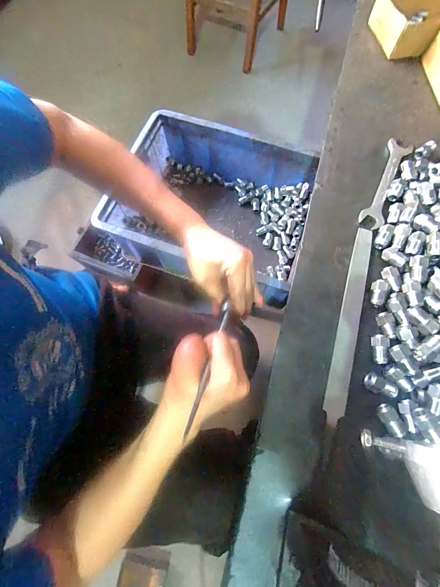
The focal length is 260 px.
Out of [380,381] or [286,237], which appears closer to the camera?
[380,381]

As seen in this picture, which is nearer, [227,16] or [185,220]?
[185,220]

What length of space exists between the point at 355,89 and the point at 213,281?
44.6 centimetres

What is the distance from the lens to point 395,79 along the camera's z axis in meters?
0.461

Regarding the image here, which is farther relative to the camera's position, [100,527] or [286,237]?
[286,237]

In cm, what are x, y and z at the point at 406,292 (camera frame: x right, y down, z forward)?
(22.6, -0.2, 30.9)

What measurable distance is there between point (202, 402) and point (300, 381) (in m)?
0.132

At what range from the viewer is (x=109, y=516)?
0.278 m

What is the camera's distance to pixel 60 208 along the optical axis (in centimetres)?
108.8

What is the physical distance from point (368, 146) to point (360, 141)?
0.015 meters

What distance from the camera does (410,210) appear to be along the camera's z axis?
345mm

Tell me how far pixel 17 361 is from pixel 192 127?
54.5 centimetres

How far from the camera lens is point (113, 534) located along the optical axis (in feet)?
0.915

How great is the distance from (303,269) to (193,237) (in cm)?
15.9

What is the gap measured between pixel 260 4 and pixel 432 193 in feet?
4.782

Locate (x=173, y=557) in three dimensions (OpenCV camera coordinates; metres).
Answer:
(-0.128, 0.743, 0.747)

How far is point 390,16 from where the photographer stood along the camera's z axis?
46.4 cm

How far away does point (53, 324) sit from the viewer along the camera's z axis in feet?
0.919

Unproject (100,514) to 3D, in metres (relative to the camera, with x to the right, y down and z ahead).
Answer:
(-0.123, 0.230, 0.278)

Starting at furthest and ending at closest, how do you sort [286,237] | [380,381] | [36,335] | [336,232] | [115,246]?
[115,246]
[286,237]
[336,232]
[380,381]
[36,335]

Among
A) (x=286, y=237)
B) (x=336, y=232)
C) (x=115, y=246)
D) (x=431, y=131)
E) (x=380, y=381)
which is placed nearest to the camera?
(x=380, y=381)

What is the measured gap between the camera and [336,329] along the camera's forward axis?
327 millimetres

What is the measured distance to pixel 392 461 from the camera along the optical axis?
0.921 ft
